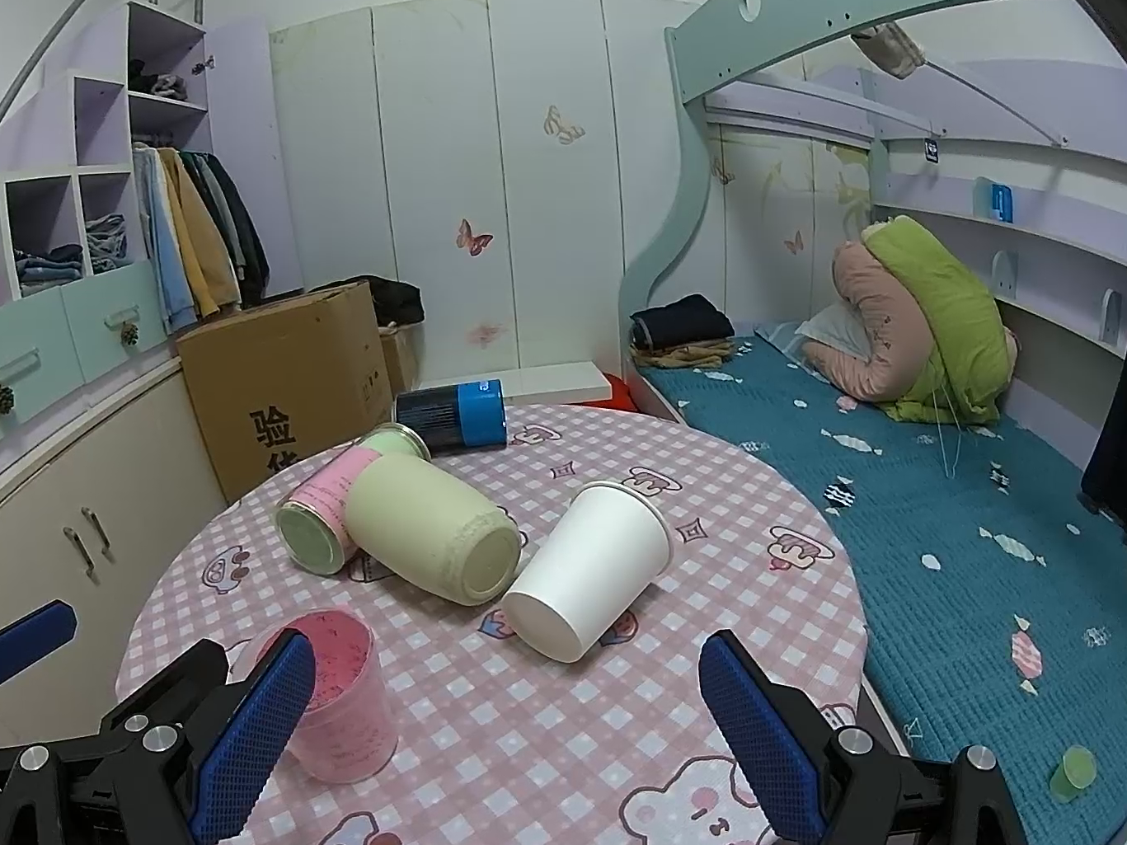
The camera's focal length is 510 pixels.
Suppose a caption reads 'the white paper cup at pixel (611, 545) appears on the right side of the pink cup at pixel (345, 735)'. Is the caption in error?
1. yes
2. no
2
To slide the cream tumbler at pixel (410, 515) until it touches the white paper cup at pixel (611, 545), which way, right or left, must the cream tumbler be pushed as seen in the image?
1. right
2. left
1
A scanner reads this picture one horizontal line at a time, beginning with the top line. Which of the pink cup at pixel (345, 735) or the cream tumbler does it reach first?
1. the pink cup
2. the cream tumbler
2
